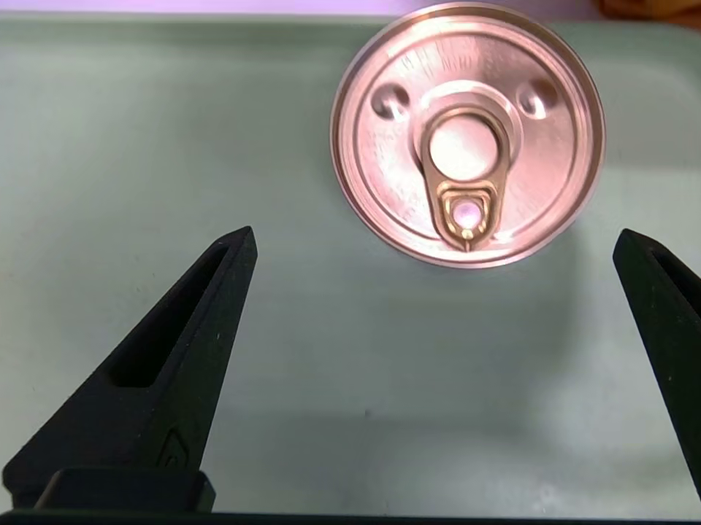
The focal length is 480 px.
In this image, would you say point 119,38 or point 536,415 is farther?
point 119,38

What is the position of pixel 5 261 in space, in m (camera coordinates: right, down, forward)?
(-0.115, 0.000, 0.170)

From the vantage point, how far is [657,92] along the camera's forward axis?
0.511ft

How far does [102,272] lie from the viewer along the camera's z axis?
0.167 m

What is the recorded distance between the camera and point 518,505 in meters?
0.143

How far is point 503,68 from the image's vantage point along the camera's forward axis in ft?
0.401

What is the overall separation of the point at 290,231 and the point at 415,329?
2.09 inches

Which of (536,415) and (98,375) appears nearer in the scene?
(98,375)

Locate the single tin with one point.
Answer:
(468, 135)

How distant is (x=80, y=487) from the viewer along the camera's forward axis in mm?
64

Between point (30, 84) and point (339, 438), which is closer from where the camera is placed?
point (339, 438)

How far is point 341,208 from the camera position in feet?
0.533

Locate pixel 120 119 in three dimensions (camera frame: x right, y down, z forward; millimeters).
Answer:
(-80, -50, 174)

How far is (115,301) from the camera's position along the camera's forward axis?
0.165 meters

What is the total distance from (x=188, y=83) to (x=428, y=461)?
0.501 ft

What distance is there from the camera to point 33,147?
0.175 m

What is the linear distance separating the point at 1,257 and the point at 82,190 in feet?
0.113

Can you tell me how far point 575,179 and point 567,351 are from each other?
0.194ft
